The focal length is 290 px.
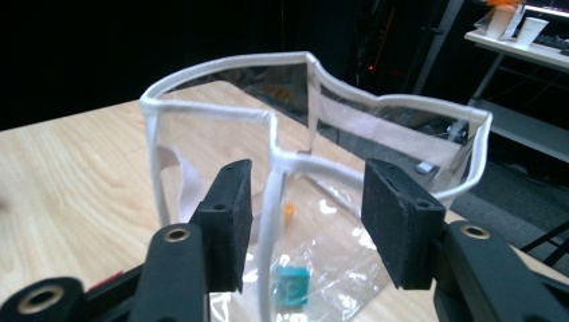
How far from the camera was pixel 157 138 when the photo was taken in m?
0.22

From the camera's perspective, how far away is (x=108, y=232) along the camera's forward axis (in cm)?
33.3

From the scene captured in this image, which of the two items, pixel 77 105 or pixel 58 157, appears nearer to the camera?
pixel 58 157

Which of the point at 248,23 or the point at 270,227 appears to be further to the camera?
the point at 248,23

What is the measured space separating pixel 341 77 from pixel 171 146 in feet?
4.94

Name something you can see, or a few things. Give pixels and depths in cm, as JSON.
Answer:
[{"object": "teal block", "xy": [293, 285], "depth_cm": 29.3}]

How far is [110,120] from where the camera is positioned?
51.0 centimetres

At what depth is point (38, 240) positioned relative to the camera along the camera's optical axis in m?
0.31

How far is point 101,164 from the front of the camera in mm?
419

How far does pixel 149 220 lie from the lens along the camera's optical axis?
35.5cm

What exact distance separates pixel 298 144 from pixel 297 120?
85 mm

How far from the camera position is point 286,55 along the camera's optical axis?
0.29 m

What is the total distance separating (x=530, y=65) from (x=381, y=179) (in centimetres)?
197.6

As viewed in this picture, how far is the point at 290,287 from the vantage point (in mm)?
294

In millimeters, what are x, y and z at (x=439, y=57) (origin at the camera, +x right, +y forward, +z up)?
(948, 1770, 635)

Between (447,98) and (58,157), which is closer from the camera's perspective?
(58,157)

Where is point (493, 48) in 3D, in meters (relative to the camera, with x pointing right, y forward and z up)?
(0.850, 1.177, 0.456)

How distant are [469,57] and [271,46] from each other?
1.13m
